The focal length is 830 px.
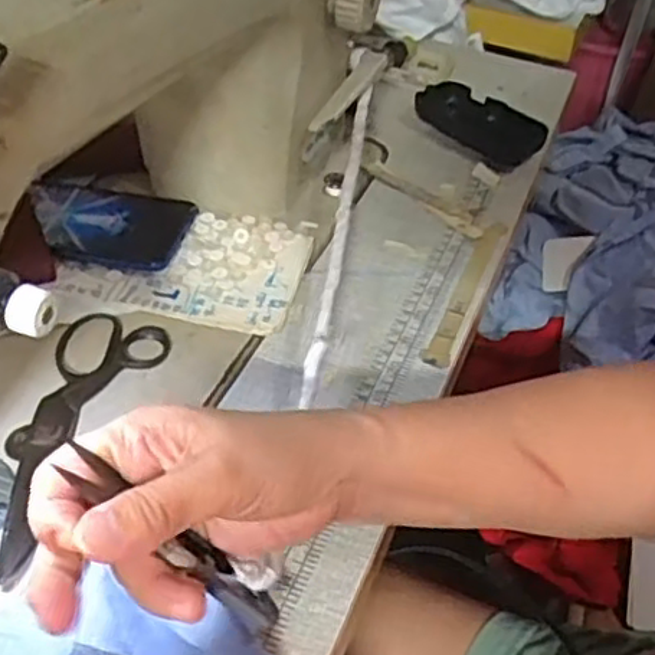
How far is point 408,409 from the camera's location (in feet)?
1.166

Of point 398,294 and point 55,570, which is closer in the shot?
point 55,570

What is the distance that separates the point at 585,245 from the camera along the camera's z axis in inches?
27.92

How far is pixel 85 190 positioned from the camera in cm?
58.5

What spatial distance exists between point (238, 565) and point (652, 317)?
1.348ft

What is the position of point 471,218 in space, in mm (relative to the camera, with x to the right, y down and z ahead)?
(106, -80, 600)

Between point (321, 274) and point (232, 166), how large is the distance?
9.2 centimetres

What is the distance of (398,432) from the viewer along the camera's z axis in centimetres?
34.3

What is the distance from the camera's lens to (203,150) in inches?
21.23

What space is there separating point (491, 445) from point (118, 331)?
244 mm

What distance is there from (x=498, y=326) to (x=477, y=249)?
0.554 ft

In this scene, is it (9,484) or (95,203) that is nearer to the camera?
(9,484)

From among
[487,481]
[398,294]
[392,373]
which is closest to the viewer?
[487,481]

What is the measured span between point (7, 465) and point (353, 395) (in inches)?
7.27

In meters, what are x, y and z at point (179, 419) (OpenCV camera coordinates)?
(-0.055, 0.034, 0.309)

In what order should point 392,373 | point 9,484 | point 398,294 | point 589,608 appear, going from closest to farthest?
point 9,484
point 392,373
point 398,294
point 589,608

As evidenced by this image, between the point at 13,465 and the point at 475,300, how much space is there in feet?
0.951

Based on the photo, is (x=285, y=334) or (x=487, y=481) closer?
(x=487, y=481)

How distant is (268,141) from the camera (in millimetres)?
546

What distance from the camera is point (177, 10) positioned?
15.98 inches

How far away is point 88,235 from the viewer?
55.2 cm

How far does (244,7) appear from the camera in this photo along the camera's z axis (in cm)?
46.5

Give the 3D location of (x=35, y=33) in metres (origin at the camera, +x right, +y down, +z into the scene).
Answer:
(-0.113, -0.114, 0.328)
